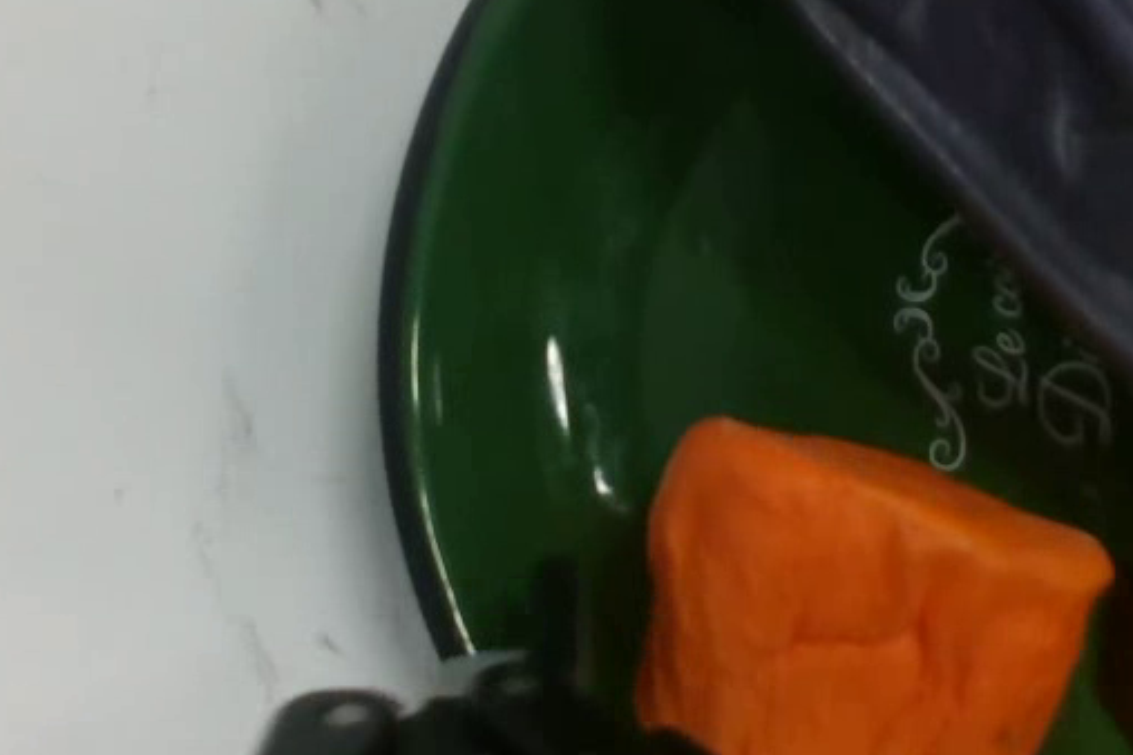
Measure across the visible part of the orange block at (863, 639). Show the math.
Actual size ≈ 5.8 cm
Edges: (646, 549), (1054, 719)
Size in pixels = √((1054 − 646)² + (719 − 549)²) = 442 px
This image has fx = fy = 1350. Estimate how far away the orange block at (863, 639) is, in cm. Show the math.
Distance from the camera = focal length × actual size / size in pixels = 1350 × 5.8 / 442 = 17.7 cm
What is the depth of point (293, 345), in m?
0.250
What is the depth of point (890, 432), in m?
0.230
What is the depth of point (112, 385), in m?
0.254
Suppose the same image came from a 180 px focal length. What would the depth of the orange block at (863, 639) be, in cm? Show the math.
Distance from the camera = focal length × actual size / size in pixels = 180 × 5.8 / 442 = 2.4 cm
